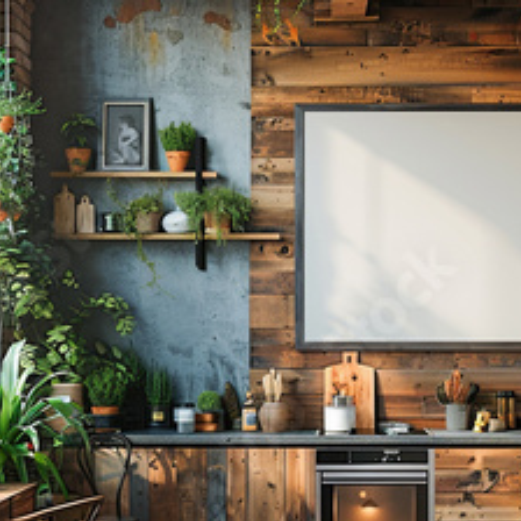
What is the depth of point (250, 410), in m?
6.14
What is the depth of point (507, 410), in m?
6.29
